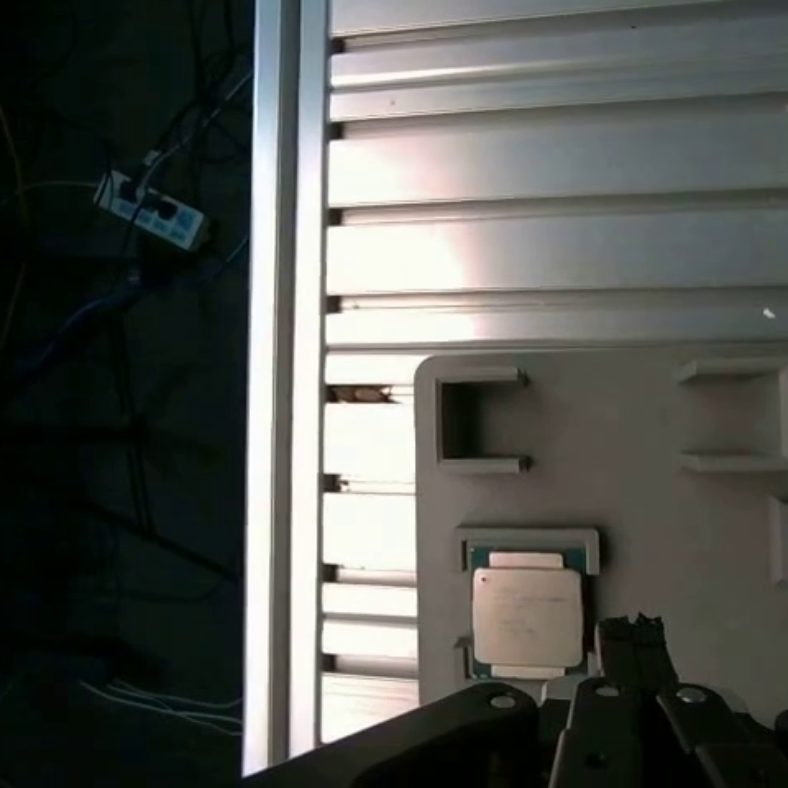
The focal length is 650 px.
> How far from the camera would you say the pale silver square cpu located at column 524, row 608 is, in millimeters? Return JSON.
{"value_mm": 243}
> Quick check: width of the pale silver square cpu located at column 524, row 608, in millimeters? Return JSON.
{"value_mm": 41}
